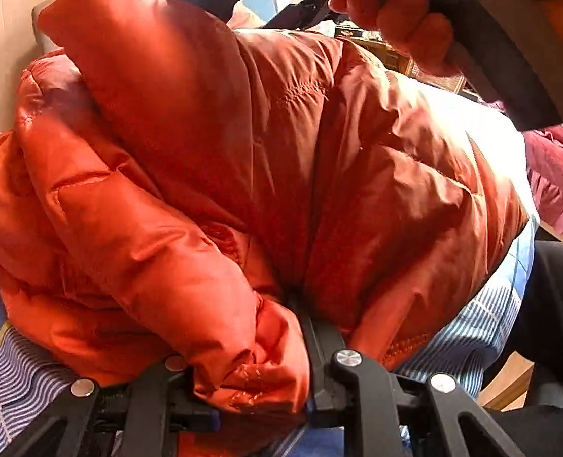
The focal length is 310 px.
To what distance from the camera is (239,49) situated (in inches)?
3.77

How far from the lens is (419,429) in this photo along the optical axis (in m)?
0.067

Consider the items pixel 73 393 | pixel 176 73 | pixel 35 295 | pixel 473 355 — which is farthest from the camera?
pixel 473 355

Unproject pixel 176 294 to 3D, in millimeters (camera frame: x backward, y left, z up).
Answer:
(-78, 27, -17)

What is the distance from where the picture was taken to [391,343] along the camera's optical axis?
0.101 meters

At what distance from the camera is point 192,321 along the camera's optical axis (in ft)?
0.249

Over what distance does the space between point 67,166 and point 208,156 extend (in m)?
0.045

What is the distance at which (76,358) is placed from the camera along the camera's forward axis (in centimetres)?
9.9

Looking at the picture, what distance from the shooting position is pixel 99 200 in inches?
3.08

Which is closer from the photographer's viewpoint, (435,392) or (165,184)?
(435,392)

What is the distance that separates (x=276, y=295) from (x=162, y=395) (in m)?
0.052

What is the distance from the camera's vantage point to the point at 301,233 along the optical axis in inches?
4.30

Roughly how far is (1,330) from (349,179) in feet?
0.670

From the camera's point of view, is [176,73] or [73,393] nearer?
[73,393]

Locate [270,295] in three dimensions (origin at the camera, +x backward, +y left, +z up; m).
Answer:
(-0.105, 0.004, -0.023)

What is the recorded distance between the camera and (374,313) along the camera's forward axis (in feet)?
0.331

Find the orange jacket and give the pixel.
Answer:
(256, 172)

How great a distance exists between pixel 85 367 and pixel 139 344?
0.029m
